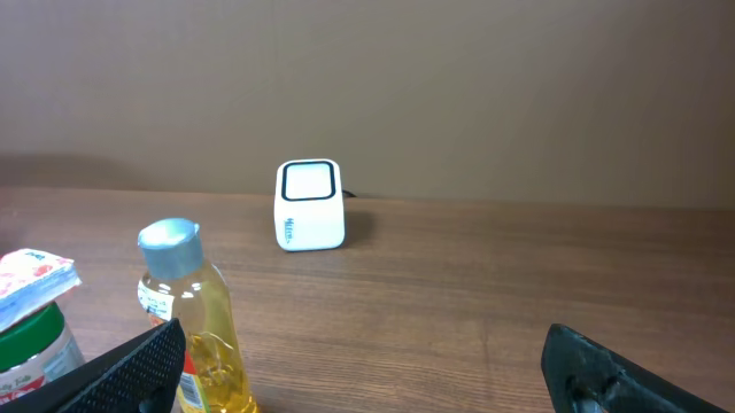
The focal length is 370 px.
Could you check if the surface at (206, 104) is closer to the camera than 30 inches?
Yes
Checking: how far is the surface at (663, 153) from my camera right now (inches)?
About 21.7 inches
Would you say the surface at (64, 383) or the surface at (447, 368) is farther from the camera?
The surface at (447, 368)
